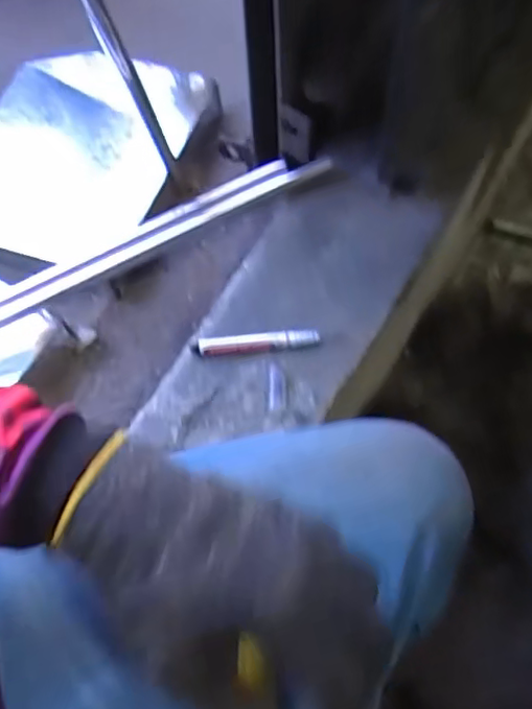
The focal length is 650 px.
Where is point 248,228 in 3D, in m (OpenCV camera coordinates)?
(-0.021, -0.148, 0.755)

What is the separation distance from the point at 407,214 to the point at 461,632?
1.655ft

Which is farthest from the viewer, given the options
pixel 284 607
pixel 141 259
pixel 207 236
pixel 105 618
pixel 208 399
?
pixel 207 236

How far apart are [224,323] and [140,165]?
350 mm

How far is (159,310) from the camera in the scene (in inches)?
27.97

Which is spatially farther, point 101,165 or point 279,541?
point 101,165

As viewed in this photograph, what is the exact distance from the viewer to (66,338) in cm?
67.5

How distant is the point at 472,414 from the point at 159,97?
606 millimetres

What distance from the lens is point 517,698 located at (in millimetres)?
738

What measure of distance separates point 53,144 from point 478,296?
0.653 meters

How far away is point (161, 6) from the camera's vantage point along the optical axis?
0.908 m

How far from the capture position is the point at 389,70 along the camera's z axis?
55.0cm

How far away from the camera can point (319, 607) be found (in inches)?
10.95

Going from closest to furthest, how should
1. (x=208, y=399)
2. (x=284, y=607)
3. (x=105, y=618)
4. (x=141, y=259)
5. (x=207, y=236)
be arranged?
1. (x=284, y=607)
2. (x=105, y=618)
3. (x=208, y=399)
4. (x=141, y=259)
5. (x=207, y=236)

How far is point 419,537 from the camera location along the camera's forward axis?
0.415 metres

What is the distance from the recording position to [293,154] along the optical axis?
2.157ft

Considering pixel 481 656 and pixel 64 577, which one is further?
pixel 481 656

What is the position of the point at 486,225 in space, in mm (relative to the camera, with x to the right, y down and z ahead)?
(353, -208, 1038)

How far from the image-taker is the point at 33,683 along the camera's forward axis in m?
0.336

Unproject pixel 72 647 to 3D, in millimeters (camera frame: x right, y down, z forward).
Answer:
(-103, 157, 347)

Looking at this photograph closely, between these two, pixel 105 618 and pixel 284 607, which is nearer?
pixel 284 607

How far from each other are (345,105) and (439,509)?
1.214ft

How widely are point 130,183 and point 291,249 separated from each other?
0.325m
